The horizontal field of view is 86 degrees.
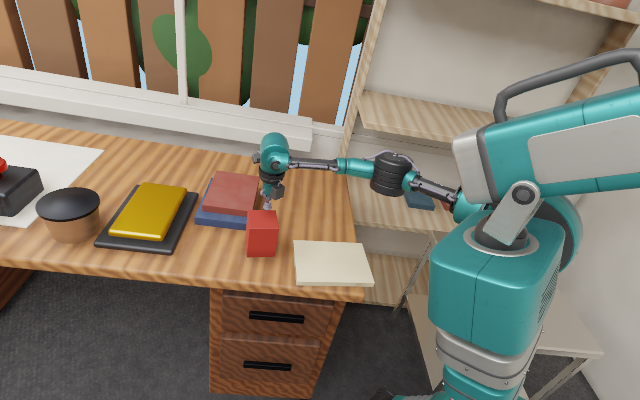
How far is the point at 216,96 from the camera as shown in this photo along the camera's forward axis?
1.825 meters

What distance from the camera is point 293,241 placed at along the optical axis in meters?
1.041

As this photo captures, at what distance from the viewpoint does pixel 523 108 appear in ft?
5.319

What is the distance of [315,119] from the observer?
191.4 cm

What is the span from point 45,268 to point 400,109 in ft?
4.190

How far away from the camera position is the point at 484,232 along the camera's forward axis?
50.5 cm

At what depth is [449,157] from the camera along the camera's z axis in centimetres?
176.7

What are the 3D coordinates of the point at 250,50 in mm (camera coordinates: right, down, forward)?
(-350, -753, 1746)

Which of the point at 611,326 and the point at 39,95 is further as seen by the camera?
the point at 611,326

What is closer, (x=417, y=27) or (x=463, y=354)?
(x=463, y=354)

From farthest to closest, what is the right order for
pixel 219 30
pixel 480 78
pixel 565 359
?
pixel 565 359 > pixel 219 30 > pixel 480 78

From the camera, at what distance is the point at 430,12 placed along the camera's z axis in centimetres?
137.6

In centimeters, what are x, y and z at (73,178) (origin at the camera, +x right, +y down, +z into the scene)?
(-77.9, -6.8, 109.6)

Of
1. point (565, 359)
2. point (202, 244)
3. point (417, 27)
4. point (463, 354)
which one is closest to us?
point (463, 354)

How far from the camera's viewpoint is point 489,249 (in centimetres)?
49.5

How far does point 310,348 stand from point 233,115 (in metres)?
1.059

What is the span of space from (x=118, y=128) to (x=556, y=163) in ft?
5.769

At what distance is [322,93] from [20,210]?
4.425 feet

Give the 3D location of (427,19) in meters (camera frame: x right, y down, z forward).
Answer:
(0.431, -0.724, 1.390)

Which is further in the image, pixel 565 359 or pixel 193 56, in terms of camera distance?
pixel 565 359

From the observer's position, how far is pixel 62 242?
893 millimetres

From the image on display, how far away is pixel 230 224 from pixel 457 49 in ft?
3.872

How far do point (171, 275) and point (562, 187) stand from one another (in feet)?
2.771
